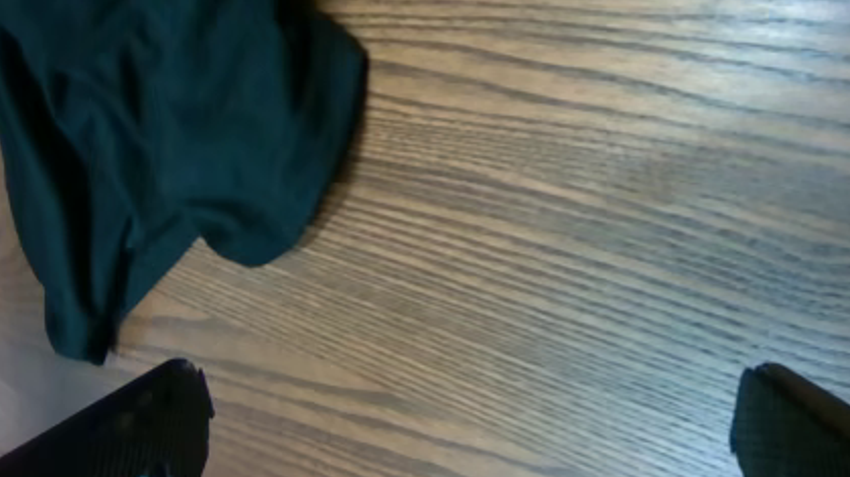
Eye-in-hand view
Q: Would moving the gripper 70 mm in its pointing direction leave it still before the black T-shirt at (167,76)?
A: Yes.
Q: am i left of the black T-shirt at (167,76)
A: No.
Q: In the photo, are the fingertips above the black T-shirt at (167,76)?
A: No.
